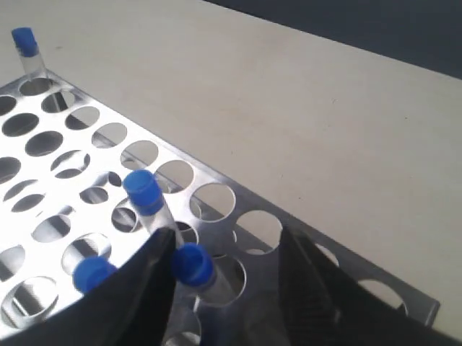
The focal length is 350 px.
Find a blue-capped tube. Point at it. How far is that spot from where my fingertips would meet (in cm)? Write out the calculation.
Where the fingertips would meet: pixel (228, 252), depth: about 12.0 cm
Blue-capped tube: pixel (143, 190), depth: about 12.8 cm
Forward = object depth - fingertip depth = 12.8 - 12.0 = 0.8 cm
Right of the fingertips: about -3.1 cm
Down from the fingertips: about -2.0 cm
Distance = sqrt(forward^2 + right^2 + down^2) = sqrt(0.8^2 + (-3.1)^2 + (-2.0)^2) = 3.8 cm
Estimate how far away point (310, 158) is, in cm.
29.5
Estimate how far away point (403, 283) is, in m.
0.134
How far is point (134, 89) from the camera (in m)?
0.372
